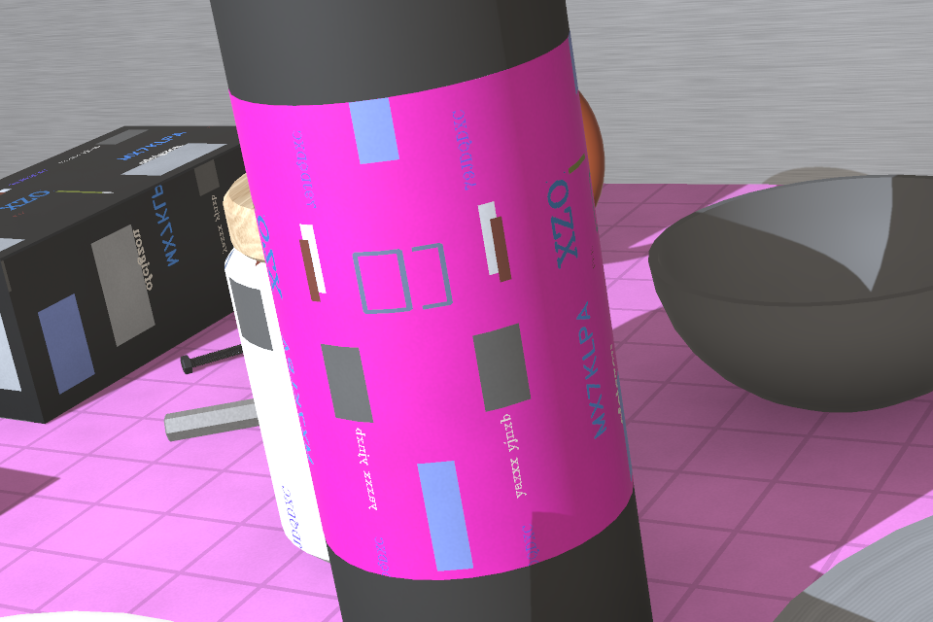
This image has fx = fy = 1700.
The distance between the lens and pixel <496, 125> is 348 mm.
Pixel <599, 152> appears at a camera distance of 632 mm.
In this photo, of the bolt located at <208, 358> and pixel <329, 388>, the one closer to the camera is pixel <329, 388>.
The bowl located at <809, 264> lies at roughly 578 mm from the camera.
Measured from the camera, pixel <265, 480> sits behind pixel <442, 9> by 203 mm.
Looking through the camera, pixel <415, 199> is about 348 mm away.
